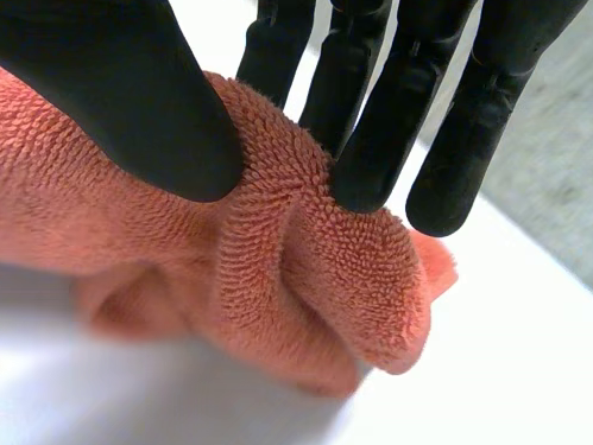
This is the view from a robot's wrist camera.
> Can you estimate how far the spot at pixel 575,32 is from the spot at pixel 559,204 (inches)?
I get 8.1 in.
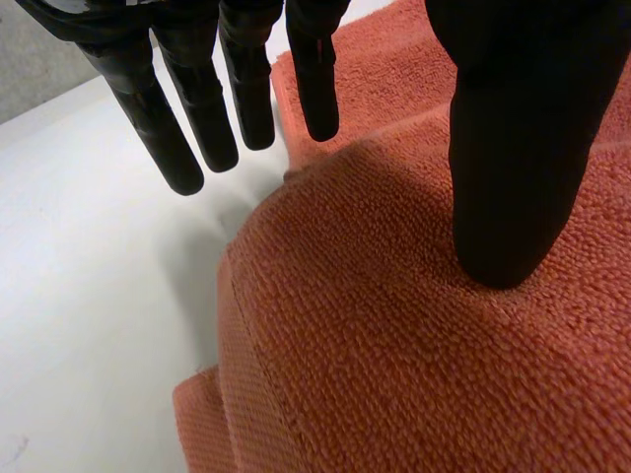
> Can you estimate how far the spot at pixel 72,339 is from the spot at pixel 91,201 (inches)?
I get 6.1 in.
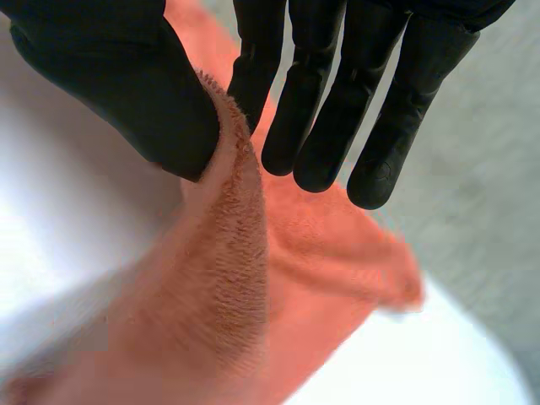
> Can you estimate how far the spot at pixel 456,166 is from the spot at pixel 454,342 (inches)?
I get 11.3 in.
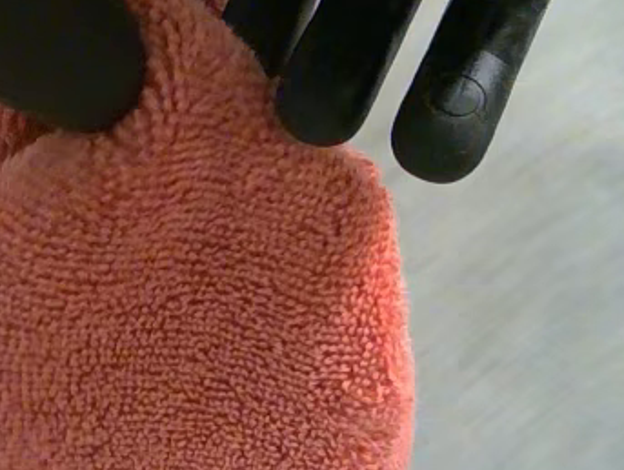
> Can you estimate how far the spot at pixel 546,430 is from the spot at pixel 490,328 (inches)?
I get 3.4 in.
